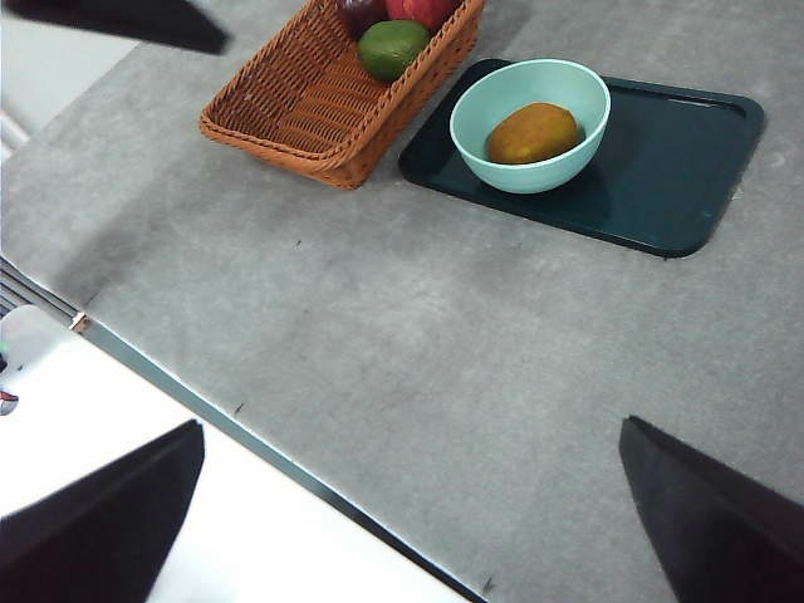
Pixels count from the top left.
Q1. The bowl at 568,84 width?
A1. 11.8 cm

Q2. How far back from the lens is the green fruit at 392,44?
A2. 53.3 cm

Q3. Depth estimate for the dark teal rectangular tray at 655,189, please.
A3. 43.0 cm

